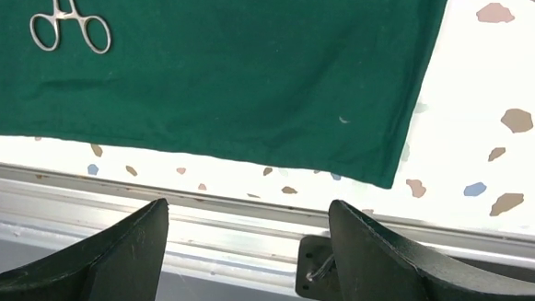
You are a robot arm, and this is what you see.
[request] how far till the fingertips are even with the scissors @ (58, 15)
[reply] About 0.184 m along the axis.
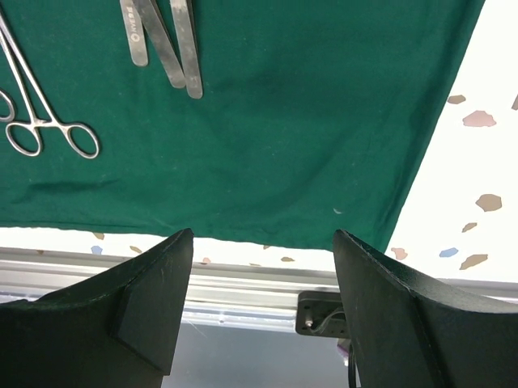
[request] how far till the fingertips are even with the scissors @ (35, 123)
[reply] About 0.106 m along the axis.
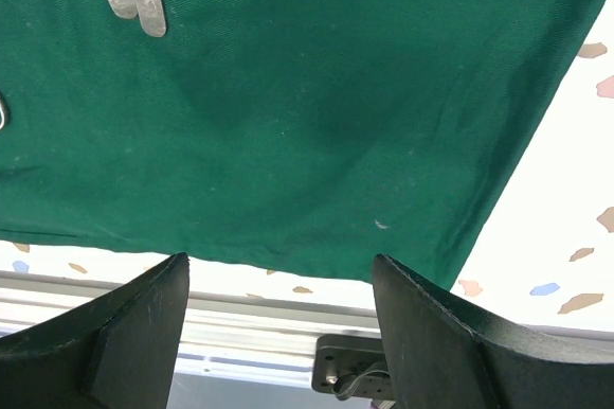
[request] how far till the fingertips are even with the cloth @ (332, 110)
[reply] About 0.063 m along the axis.
